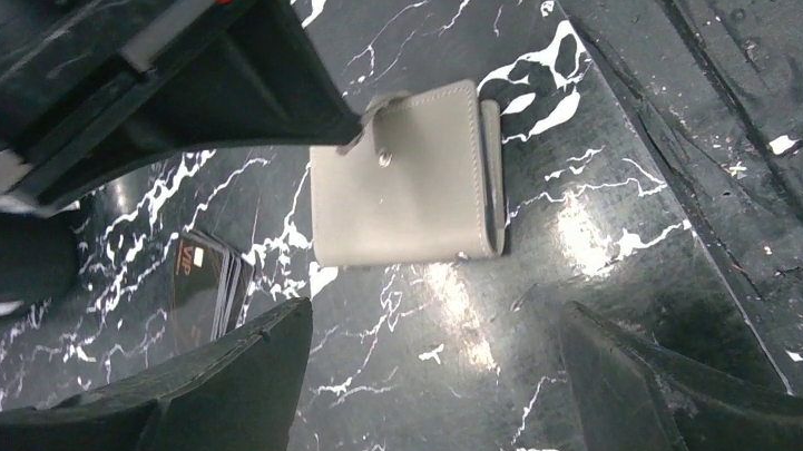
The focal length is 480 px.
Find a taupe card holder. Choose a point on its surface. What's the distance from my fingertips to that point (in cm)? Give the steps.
Where the fingertips would meet: at (433, 310), depth ≈ 14.9 cm
Taupe card holder: at (409, 204), depth ≈ 23.1 cm
Forward = object depth − fingertip depth = 23.1 − 14.9 = 8.2 cm
Right of the fingertips ≈ -1.3 cm
Down from the fingertips ≈ -4.1 cm
Total distance = √(forward² + right² + down²) = √(8.2² + (-1.3)² + (-4.1)²) = 9.3 cm
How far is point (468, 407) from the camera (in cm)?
23.4
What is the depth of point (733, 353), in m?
0.177
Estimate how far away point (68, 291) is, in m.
0.452
